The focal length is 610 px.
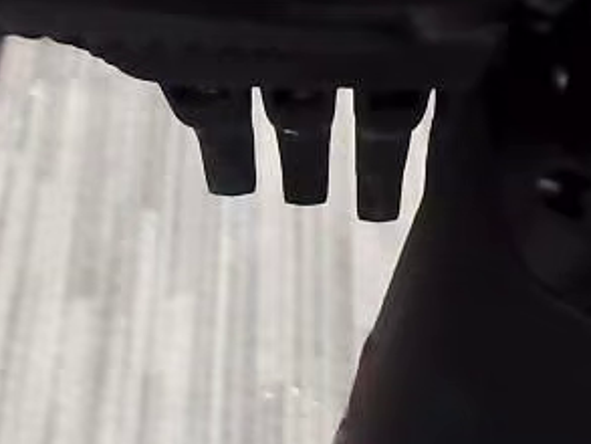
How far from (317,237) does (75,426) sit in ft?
1.041

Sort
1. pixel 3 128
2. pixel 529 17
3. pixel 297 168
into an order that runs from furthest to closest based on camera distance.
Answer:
pixel 3 128
pixel 297 168
pixel 529 17

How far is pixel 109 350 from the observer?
2.252ft

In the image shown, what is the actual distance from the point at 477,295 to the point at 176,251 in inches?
26.36

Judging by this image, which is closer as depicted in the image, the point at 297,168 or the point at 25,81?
the point at 297,168

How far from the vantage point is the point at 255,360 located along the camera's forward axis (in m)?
0.646

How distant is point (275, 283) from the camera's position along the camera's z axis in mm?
671

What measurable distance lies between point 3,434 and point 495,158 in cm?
73.8

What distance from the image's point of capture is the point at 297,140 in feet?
0.427

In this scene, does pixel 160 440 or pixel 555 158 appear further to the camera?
pixel 160 440

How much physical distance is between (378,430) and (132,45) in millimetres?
54

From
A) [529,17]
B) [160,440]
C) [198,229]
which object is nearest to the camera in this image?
[529,17]

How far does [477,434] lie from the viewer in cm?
6.6

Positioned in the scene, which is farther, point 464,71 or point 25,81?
point 25,81

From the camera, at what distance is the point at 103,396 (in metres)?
0.669

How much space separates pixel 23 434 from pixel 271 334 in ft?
0.903

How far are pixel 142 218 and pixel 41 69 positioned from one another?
271 mm

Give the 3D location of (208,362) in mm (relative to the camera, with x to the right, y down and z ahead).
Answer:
(-89, 148, 657)

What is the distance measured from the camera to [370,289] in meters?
0.643

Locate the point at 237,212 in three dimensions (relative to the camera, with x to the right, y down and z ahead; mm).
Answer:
(-65, -10, 711)

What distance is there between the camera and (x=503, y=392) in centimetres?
6.2

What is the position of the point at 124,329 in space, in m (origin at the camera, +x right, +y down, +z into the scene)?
(-0.183, 0.118, 0.691)

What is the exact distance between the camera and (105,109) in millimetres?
803
